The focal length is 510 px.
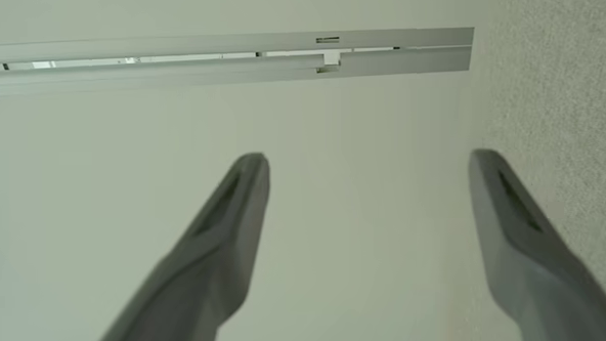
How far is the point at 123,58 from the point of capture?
793mm

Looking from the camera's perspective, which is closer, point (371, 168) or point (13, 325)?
point (371, 168)

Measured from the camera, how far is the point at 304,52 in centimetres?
78.3

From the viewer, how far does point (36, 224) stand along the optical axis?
965mm

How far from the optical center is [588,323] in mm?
68

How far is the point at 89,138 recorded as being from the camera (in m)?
0.866

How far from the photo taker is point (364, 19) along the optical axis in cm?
74.8

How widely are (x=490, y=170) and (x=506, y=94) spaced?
0.247 meters

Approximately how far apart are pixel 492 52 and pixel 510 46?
0.039m

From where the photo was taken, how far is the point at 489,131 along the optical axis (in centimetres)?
35.7

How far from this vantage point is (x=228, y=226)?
9.4cm

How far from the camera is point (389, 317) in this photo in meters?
1.125

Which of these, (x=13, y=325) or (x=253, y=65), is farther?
(x=13, y=325)

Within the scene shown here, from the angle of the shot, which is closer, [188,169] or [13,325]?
[188,169]

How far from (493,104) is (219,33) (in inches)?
20.58

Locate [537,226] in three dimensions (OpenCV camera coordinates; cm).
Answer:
(4.1, 1.0, 8.5)

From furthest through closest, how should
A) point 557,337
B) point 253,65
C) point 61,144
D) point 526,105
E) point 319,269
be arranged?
point 319,269, point 61,144, point 253,65, point 526,105, point 557,337

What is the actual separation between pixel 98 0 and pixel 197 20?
14.1cm

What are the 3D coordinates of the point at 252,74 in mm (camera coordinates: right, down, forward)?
(-78, -152, 802)

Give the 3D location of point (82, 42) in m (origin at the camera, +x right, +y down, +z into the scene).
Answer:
(-0.328, -0.192, 0.773)

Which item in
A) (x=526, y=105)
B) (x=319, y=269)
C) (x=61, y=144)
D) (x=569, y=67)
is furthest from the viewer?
(x=319, y=269)

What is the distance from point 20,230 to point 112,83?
365mm

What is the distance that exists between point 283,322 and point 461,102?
0.613 meters
